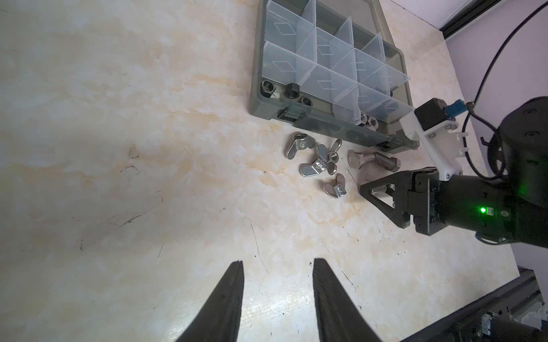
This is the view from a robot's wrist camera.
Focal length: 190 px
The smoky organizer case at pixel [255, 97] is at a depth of 0.218 meters.
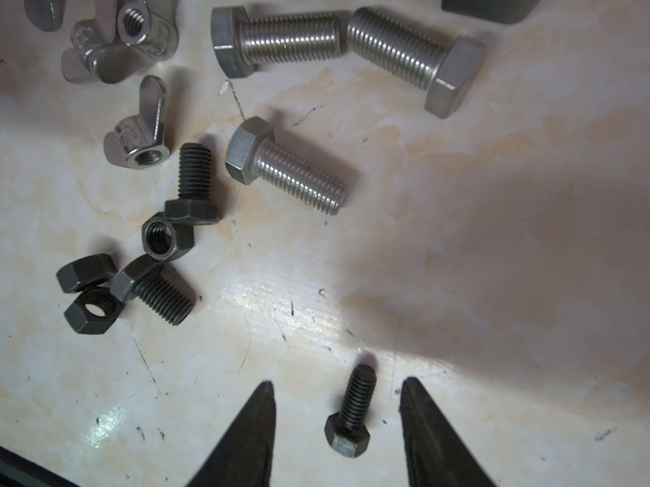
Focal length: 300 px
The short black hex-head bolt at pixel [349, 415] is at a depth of 0.135 meters.
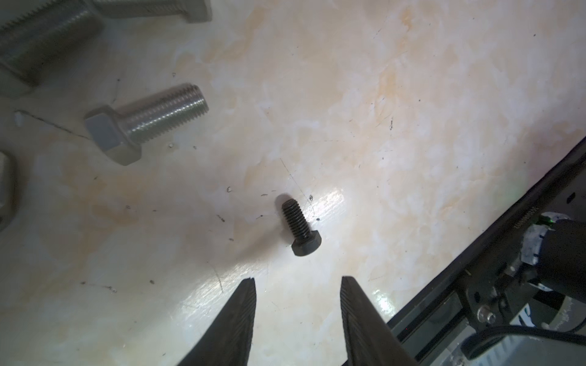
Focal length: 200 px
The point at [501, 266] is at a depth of 0.189 meters.
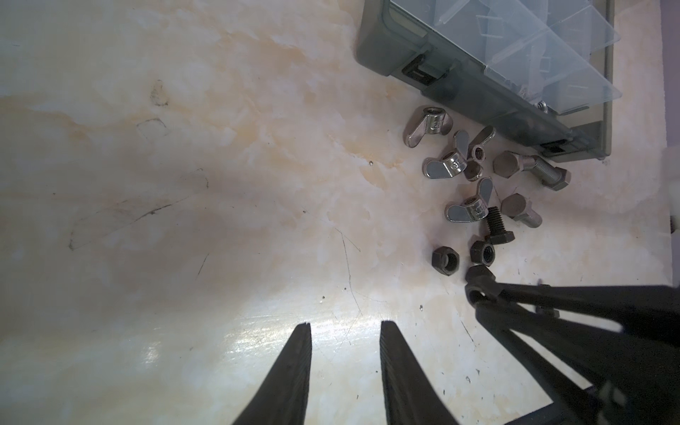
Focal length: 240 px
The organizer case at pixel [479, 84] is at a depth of 0.182 meters.
